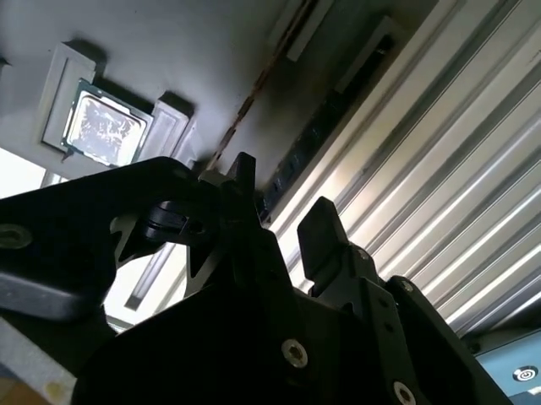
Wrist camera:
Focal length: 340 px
How far into the scene is pixel column 237, row 186, counting from the camera (mm)? Just the number.

118

How far into the scene is pixel column 117, row 206, counting from the camera (mm)? Just the number.

83

How far into the scene is the ram located at column 299, row 157, counting from the camera (mm)? Just the number.

172

